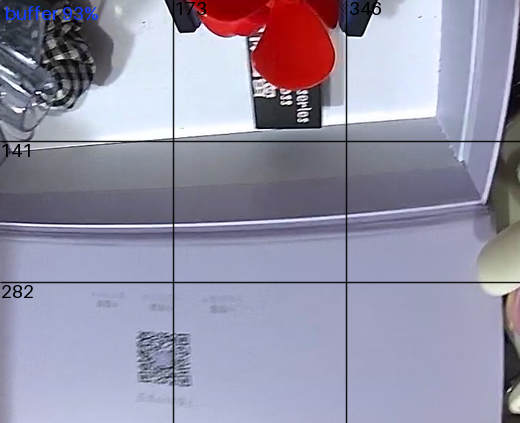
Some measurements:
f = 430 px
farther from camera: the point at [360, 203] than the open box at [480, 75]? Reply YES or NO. YES
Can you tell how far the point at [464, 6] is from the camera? The camera is 4.4 in from the point at [464, 6].
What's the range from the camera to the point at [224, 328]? I'd say 5.3 in.
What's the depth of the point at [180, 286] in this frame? Depth: 5.5 in.
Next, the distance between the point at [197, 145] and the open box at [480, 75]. It comes to 4.5 in.
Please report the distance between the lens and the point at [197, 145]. The point at [197, 145] sits about 6.9 in away.
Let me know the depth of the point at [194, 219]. The depth is 5.7 in.
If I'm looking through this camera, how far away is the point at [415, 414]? It's about 4.8 in away.
